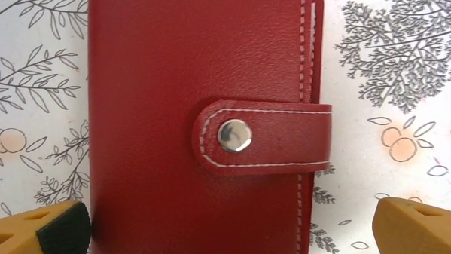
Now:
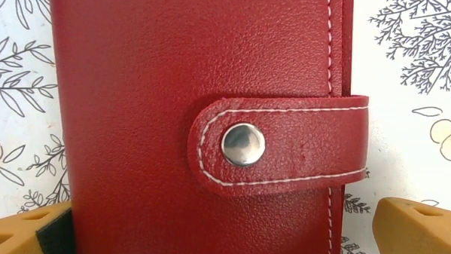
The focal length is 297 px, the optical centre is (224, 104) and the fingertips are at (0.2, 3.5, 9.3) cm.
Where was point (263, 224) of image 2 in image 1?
[250, 200]
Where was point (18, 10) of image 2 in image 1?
[52, 24]
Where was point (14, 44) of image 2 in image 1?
[46, 51]
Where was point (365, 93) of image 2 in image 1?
[331, 103]
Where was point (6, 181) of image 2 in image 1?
[26, 168]
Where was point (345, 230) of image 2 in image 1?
[314, 217]
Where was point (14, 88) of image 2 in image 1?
[42, 88]
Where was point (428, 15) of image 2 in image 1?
[379, 46]
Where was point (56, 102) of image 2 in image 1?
[78, 101]
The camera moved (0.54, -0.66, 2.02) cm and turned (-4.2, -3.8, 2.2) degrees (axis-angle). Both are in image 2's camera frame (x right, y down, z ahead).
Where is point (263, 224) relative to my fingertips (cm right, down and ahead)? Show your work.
In image 1: (250, 200)
Lens distortion: small
Corrected for the turn = (250, 200) rotated by (4.2, 3.8, -2.2) degrees = (272, 176)
Shift in y = 176 − 224 = -48 px
Pixels from centre = 176 − 104 = 72 px
Depth = (focal length × move down − pixels from centre × move ahead) ÷ shift = (297 × (-0.66) − 72 × 2.02) ÷ (-48) = (-196.02 − 145.44) ÷ (-48) = -341.46 ÷ (-48) = 7.1 cm
Right of the camera = (x − centre x) × depth ÷ focal length = (263 − 224) × 7.1 ÷ 297 = 0.9 cm
Down from the camera = (y − centre y) × depth ÷ focal length = (224 − 104) × 7.1 ÷ 297 = 2.9 cm
From the fingertips = (right, down, depth) − fingertips = (0.9, 2.9, 7.1) − (0.2, 3.5, 9.3) = (0.7, -0.6, -2.2) cm
Would closing now pinch that exact spot? maybe
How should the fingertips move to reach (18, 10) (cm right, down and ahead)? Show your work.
In image 1: (52, 24)
Lens distortion: small
Corrected for the turn = (52, 24) rotated by (4.2, 3.8, -2.2) degrees = (71, 10)
Shift in x = 71 − 18 = 53 px
Pixels from centre = 71 − 224 = -153 px
Depth = (focal length × move right − pixels from centre × move ahead) ÷ shift = (297 × 0.54 − (-153) × 2.02) ÷ 53 = (160.38 − (-309.06)) ÷ 53 = 469.44 ÷ 53 = 8.9 cm
Right of the camera = (x − centre x) × depth ÷ focal length = (18 − 224) × 8.9 ÷ 297 = -6.2 cm
Down from the camera = (y − centre y) × depth ÷ focal length = (10 − 104) × 8.9 ÷ 297 = -2.8 cm
From the fingertips = (right, down, depth) − fingertips = (-6.2, -2.8, 8.9) − (0.2, 3.5, 9.3) = (-6.4, -6.3, -0.4) cm
Would closing now pinch that exact spot? no
